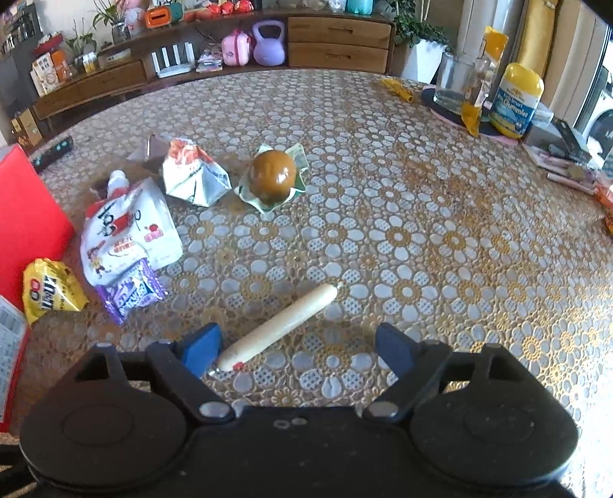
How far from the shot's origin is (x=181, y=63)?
4.307 ft

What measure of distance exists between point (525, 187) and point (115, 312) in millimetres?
406

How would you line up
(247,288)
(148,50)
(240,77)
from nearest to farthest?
(247,288)
(240,77)
(148,50)

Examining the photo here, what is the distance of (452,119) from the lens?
12.25 inches

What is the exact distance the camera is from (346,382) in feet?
0.475

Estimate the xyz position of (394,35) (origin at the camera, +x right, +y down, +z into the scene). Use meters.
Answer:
(0.453, -1.084, 1.006)

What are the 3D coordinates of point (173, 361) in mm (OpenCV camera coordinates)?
(-38, 30, 76)

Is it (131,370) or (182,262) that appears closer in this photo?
(131,370)

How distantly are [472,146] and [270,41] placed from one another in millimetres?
1336

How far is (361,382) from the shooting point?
0.144 m

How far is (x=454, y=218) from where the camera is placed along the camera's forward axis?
0.213 meters

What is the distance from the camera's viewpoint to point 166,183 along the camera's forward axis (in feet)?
0.545

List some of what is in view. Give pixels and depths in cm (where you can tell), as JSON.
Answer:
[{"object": "red box", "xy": [27, 226]}, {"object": "yellow candy bag", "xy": [50, 287]}, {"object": "pale sausage stick", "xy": [280, 328], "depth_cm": 15.5}, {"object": "crumpled bag", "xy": [192, 176], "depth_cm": 18.3}, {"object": "purple kettlebell", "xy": [269, 44], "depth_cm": 113.6}, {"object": "glass", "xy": [456, 84]}]

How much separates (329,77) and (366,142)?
0.198 metres

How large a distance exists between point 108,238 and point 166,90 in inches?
14.44

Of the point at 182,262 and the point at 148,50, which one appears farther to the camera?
the point at 148,50

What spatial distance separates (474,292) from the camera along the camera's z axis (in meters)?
0.174

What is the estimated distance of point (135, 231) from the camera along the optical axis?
161 mm
